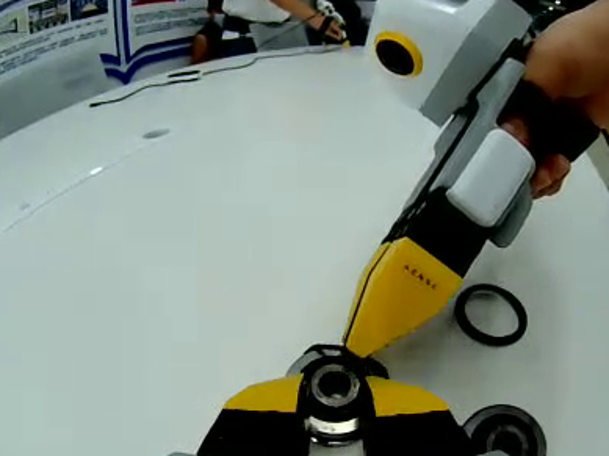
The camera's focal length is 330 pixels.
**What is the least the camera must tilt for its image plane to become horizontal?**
~54 deg

